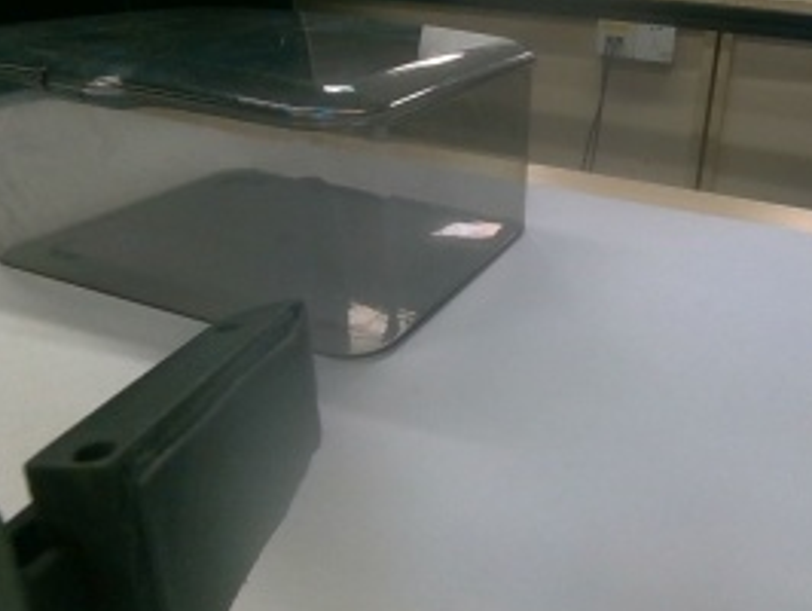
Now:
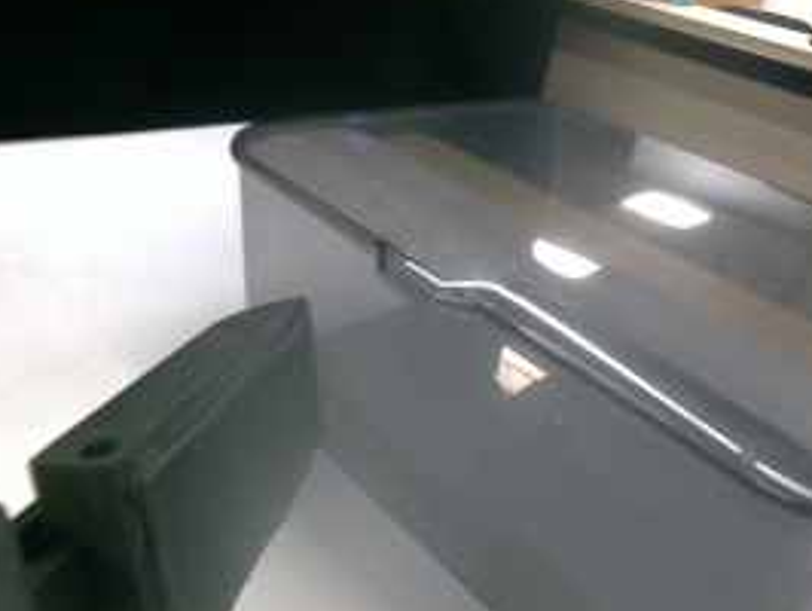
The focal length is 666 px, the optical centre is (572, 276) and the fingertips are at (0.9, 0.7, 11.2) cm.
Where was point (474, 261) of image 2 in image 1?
[115, 65]
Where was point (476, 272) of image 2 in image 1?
[115, 69]
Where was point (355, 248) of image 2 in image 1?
[27, 88]
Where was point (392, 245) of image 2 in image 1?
[48, 71]
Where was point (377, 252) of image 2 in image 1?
[41, 79]
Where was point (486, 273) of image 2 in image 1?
[124, 69]
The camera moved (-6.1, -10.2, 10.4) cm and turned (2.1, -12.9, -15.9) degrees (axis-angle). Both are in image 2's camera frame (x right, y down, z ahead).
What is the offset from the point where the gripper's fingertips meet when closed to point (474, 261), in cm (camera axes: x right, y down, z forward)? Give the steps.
Same point in image 1: (115, 65)
Lens distortion: small
Without the rotation = (115, 65) rotated by (-2.1, 12.9, 15.9) degrees = (372, 28)
Shift in y = 28 - 261 = -233 px
Pixels from centre = 28 - 276 = -248 px
Depth = (focal length * move down - pixels from centre * move ahead) / shift = (666 * (-10.2) - (-248) * 10.4) / (-233) = (-6793.2 - (-2579.2)) / (-233) = -4214 / (-233) = 18.1 cm
Right of the camera = (x - centre x) * depth / focal length = (474 - 572) * 18.1 / 666 = -2.7 cm
Down from the camera = (y - centre y) * depth / focal length = (261 - 276) * 18.1 / 666 = -0.4 cm
Offset = (right, down, depth) - fingertips = (-2.7, -0.4, 18.1) - (0.9, 0.7, 11.2) = (-3.6, -1.1, 6.9) cm
Between the fingers? no
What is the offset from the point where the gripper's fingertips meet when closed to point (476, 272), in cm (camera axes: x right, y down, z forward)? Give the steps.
Same point in image 1: (115, 69)
Lens distortion: small
Without the rotation = (115, 69) rotated by (-2.1, 12.9, 15.9) degrees = (371, 31)
Shift in y = 31 - 272 = -241 px
Pixels from centre = 31 - 276 = -245 px
Depth = (focal length * move down - pixels from centre * move ahead) / shift = (666 * (-10.2) - (-245) * 10.4) / (-241) = (-6793.2 - (-2548)) / (-241) = -4245.2 / (-241) = 17.6 cm
Right of the camera = (x - centre x) * depth / focal length = (476 - 572) * 17.6 / 666 = -2.5 cm
Down from the camera = (y - centre y) * depth / focal length = (272 - 276) * 17.6 / 666 = -0.1 cm
Offset = (right, down, depth) - fingertips = (-2.5, -0.1, 17.6) - (0.9, 0.7, 11.2) = (-3.4, -0.8, 6.4) cm
Between the fingers? no
